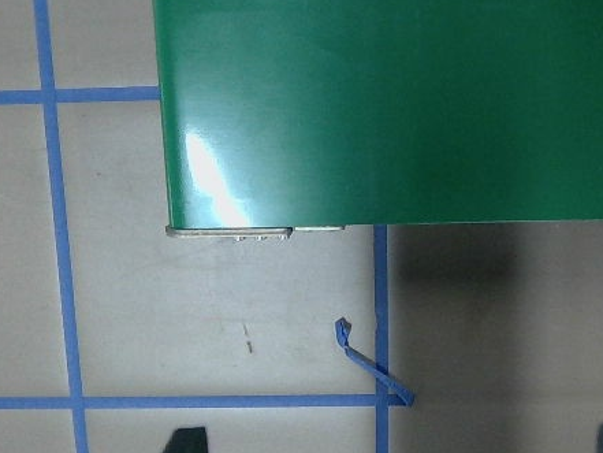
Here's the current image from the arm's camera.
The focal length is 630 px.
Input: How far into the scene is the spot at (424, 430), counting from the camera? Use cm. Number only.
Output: 49.8
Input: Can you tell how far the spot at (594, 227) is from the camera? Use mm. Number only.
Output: 453
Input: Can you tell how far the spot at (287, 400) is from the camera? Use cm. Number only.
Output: 50.3
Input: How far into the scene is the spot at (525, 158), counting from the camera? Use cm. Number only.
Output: 37.8
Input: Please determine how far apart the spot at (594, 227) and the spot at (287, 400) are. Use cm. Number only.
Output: 26.8
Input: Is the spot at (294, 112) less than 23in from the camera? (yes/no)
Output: Yes
